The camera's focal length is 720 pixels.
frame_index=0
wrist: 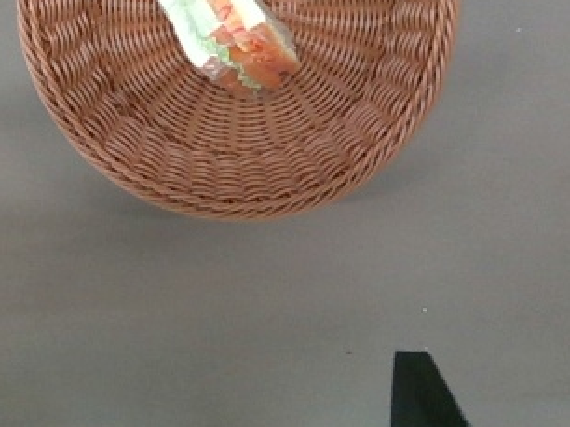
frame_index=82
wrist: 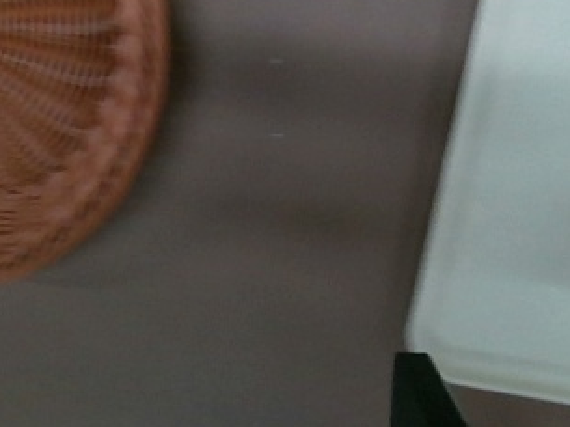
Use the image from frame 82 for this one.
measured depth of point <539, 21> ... 15 inches
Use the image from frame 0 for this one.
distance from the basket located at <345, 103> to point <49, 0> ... 9 inches
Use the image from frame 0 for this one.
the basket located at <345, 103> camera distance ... 21 inches
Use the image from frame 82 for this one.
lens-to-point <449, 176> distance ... 16 inches
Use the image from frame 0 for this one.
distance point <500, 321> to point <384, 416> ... 5 inches
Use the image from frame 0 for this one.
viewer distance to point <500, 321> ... 24 inches
